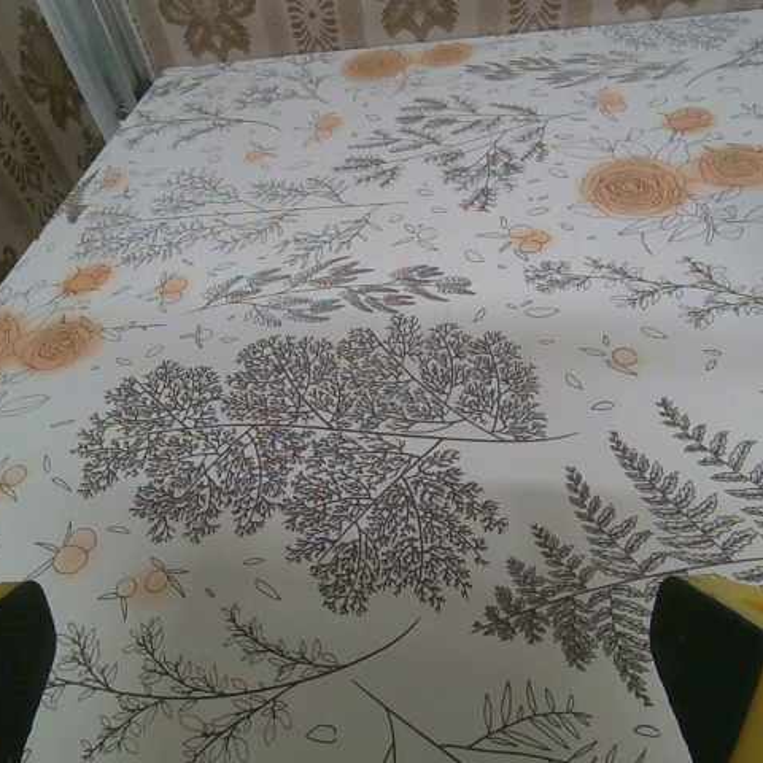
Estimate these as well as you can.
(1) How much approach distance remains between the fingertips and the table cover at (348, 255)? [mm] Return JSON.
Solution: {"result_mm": 182}
